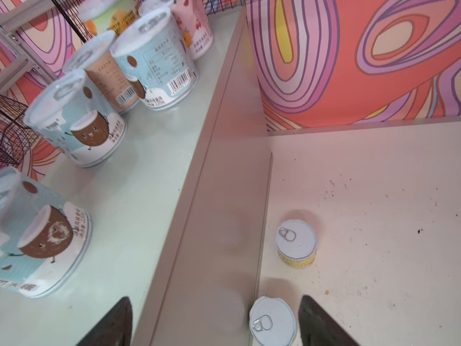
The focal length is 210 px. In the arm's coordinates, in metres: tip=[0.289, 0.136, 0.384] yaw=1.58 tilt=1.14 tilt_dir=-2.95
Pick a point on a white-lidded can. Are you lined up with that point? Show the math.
White-lidded can: pixel (272, 324)
Where the gripper would land if lowered straight down: (279, 340)
Error right in the picture ~ -0.007 m
Error up in the picture ~ 0.019 m
Picture right, in the arm's axes = (cos(yaw), sin(yaw)) = (cos(1.58), sin(1.58)) = (-0.009, 1.000)
Picture up, in the arm's axes = (-sin(yaw), cos(yaw)) = (-1.000, -0.009)
Move = error right * picture right + error up * picture up = -0.007 * (-0.009, 1.000) + 0.019 * (-1.000, -0.009) = (-0.019, -0.007) m
New position = tip + move = (0.289, 0.136) + (-0.019, -0.007) = (0.270, 0.129) m
Length of the move = sqrt((-0.019)**2 + (-0.007)**2) = 0.02025 m
Lined up (within 0.02 m)? 0.02025 >= 0.02, so no
